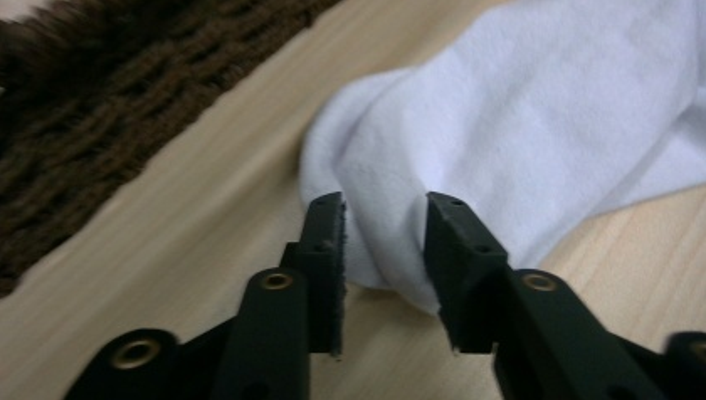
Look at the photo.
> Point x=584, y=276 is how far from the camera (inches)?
5.0
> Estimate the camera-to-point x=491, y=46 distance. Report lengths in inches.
5.5
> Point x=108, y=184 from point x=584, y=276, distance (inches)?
6.8
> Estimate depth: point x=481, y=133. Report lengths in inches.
4.9
